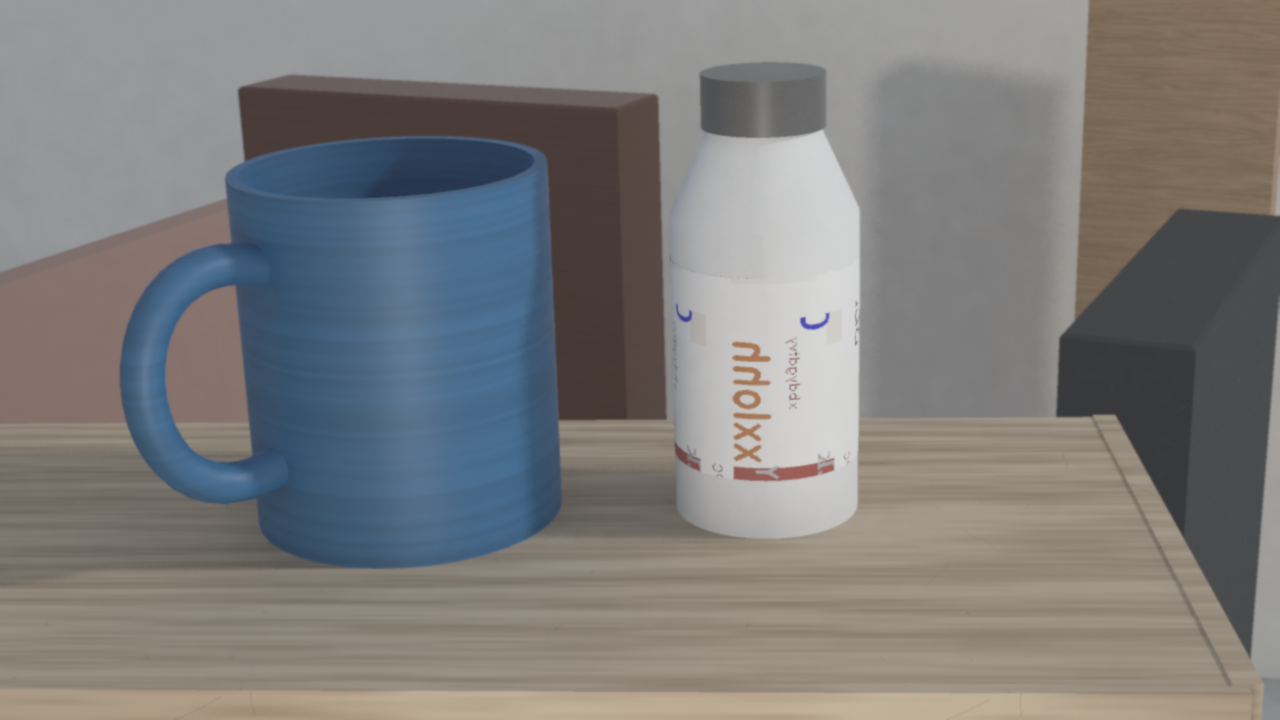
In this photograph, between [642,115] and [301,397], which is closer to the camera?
[301,397]

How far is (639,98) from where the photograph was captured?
242.0cm

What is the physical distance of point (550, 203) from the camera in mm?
2437

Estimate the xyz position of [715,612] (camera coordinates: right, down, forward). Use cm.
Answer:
(1.7, 5.6, 40.7)

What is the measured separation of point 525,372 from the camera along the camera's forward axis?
0.439 metres

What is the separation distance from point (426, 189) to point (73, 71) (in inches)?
124.58

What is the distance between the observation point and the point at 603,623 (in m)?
0.403

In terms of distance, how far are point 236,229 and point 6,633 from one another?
0.344ft

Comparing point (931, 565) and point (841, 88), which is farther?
point (841, 88)

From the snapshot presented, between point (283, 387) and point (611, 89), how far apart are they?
2.816m

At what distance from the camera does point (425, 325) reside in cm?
41.8

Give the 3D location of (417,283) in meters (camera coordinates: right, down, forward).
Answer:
(-0.050, -0.017, 0.415)

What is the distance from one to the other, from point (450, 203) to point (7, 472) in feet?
0.568

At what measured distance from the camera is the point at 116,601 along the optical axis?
42.2cm

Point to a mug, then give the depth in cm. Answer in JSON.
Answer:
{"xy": [374, 351], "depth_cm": 41.8}

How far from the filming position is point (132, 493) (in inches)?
19.14

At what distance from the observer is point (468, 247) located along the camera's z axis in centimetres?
41.8

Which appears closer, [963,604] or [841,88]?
[963,604]
